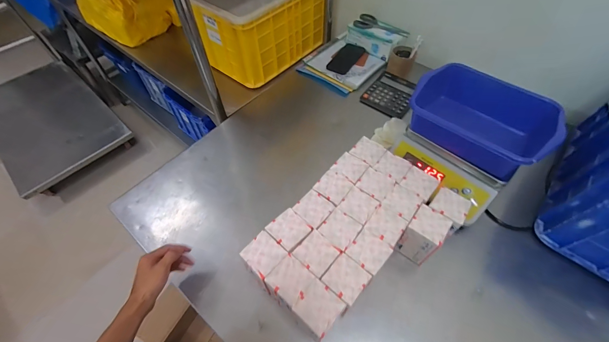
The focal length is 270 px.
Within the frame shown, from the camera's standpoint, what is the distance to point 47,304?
148.0cm

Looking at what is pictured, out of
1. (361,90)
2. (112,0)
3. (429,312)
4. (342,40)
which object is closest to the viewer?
(429,312)

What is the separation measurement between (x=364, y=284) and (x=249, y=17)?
84.0 centimetres

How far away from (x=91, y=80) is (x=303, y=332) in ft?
8.432

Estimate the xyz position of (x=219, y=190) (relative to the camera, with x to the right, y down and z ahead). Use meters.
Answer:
(-0.224, 0.053, 0.727)

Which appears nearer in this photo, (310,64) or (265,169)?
(265,169)

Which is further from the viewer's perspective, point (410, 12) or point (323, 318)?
point (410, 12)

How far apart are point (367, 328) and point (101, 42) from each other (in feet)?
7.535

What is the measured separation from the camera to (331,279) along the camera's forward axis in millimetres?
480

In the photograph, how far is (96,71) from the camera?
215.2cm

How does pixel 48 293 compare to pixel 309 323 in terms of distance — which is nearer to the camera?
pixel 309 323

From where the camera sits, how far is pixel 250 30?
0.904m

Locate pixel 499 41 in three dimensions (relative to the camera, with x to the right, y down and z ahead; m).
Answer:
(0.717, -0.477, 1.008)

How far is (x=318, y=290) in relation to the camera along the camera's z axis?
18.45 inches

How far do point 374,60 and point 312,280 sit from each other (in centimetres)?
84.5

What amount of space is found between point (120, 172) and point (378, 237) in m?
2.007

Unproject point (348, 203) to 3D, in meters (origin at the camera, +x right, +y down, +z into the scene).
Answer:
(0.091, 0.068, 0.565)

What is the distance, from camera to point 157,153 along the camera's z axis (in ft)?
6.598

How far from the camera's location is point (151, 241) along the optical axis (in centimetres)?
64.9

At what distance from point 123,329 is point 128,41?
1302 millimetres

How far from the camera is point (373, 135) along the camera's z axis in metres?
0.816

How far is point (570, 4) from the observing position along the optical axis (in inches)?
32.84

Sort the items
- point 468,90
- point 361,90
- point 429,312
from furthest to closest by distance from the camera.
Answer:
1. point 361,90
2. point 468,90
3. point 429,312
